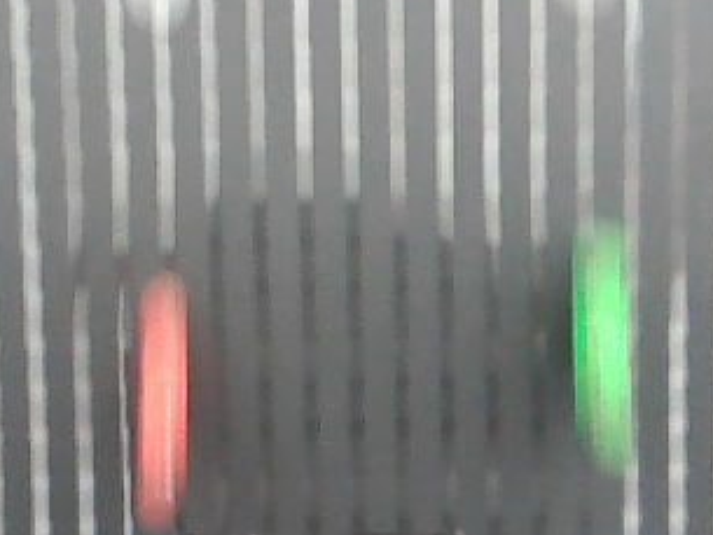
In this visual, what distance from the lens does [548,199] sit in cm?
39.9

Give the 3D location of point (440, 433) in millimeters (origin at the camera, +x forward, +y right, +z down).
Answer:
(403, 29, 58)

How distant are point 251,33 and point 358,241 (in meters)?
0.080

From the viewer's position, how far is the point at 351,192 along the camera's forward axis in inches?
15.63

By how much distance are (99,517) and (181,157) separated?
13.0cm

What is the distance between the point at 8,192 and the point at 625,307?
21.6 cm

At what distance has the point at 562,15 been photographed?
0.396m

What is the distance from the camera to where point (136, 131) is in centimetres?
39.4

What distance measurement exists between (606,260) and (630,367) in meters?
0.039

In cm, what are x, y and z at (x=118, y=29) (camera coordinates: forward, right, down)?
(39.2, -8.1, -8.1)

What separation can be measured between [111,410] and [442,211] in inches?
5.30

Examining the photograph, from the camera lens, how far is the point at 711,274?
0.402 m

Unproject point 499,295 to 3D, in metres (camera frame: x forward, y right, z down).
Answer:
(0.400, 0.049, 0.010)

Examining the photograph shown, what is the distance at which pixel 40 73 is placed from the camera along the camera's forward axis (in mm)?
392

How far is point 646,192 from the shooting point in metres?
0.400

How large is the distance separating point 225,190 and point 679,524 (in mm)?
197

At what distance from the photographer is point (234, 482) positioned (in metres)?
0.402

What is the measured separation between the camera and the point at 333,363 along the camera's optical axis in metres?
0.401
